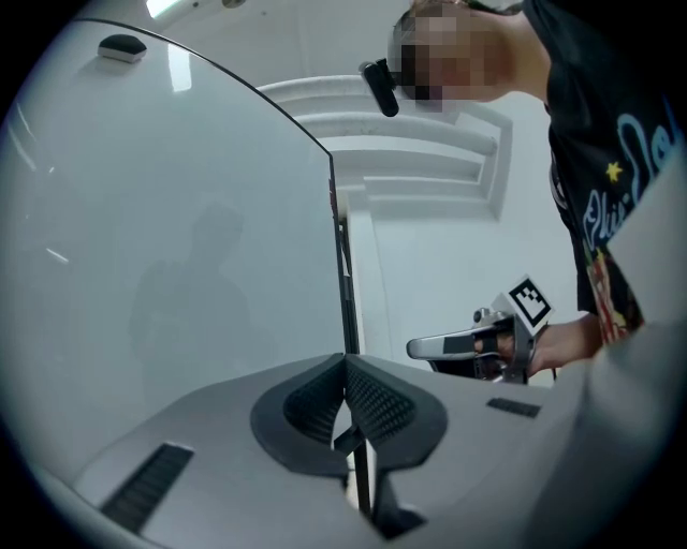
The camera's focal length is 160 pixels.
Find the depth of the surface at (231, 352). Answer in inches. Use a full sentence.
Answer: The distance from the camera to the surface at (231, 352) is 7 inches.
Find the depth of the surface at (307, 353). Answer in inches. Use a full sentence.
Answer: The distance from the camera to the surface at (307, 353) is 11 inches.
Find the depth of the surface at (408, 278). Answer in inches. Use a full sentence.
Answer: The distance from the camera to the surface at (408, 278) is 29 inches.
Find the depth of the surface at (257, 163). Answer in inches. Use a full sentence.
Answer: The distance from the camera to the surface at (257, 163) is 11 inches.
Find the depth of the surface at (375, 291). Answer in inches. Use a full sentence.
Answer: The distance from the camera to the surface at (375, 291) is 27 inches.
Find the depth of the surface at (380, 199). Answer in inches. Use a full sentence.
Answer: The distance from the camera to the surface at (380, 199) is 35 inches.
